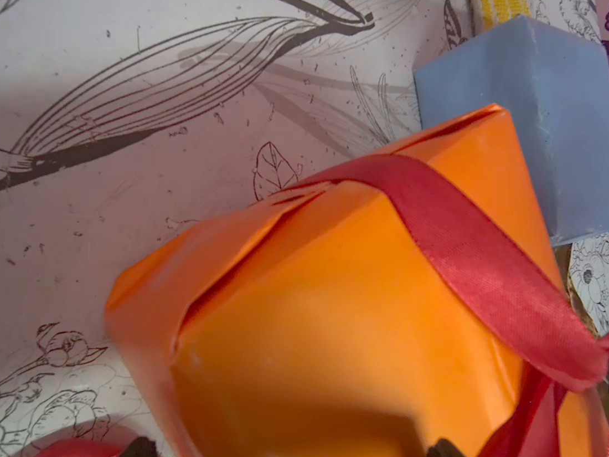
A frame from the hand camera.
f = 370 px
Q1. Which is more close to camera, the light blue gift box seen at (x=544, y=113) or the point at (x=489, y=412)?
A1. Measured from the camera, the closer of the light blue gift box seen at (x=544, y=113) and the point at (x=489, y=412) is the point at (x=489, y=412).

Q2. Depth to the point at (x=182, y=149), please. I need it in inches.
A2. The distance from the camera to the point at (x=182, y=149) is 7.2 in.

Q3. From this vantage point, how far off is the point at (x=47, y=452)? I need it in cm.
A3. The distance from the camera to the point at (x=47, y=452) is 13.4 cm.

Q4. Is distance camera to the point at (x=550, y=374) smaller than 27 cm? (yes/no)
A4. yes

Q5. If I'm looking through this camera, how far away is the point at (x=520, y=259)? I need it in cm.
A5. Seen from the camera, the point at (x=520, y=259) lies at a depth of 10.3 cm.

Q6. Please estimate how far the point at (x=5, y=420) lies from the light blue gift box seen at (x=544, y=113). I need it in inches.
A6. As the crow flies, the point at (x=5, y=420) to the light blue gift box seen at (x=544, y=113) is 11.7 in.

